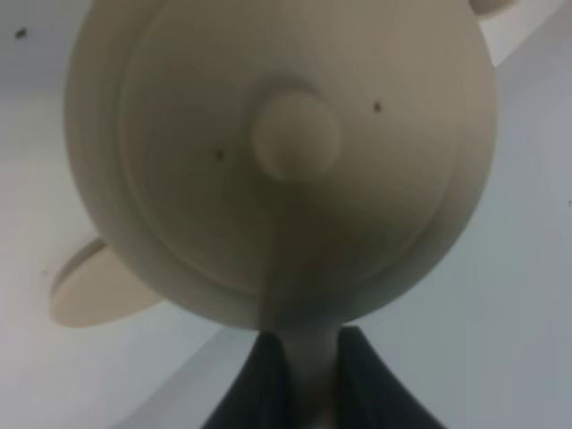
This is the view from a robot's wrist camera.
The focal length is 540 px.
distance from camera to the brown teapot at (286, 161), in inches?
6.4 in
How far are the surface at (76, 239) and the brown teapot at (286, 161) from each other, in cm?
17.0 cm
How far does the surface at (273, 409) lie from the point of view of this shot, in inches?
3.4 in
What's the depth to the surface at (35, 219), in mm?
252 mm
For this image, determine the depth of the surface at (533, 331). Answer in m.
0.473 m
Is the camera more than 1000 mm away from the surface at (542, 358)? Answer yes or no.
no
